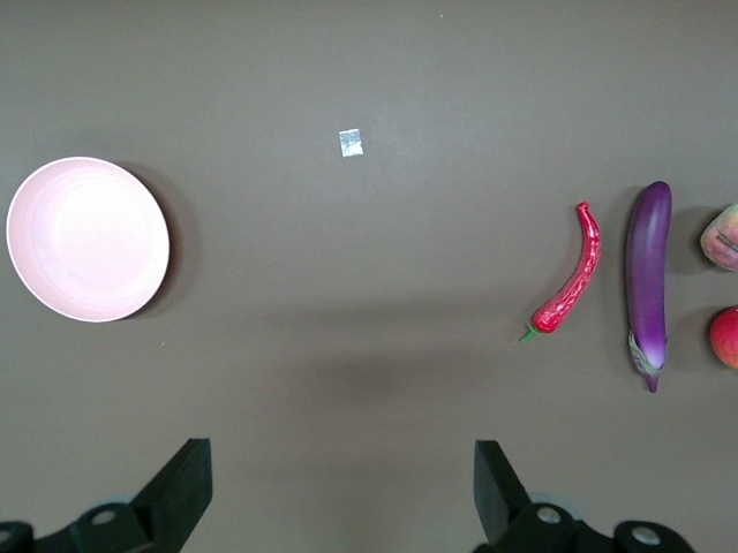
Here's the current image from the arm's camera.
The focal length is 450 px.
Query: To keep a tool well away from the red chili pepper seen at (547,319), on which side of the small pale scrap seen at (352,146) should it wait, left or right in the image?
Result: left
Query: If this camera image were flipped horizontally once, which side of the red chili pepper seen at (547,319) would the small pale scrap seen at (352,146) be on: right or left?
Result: right
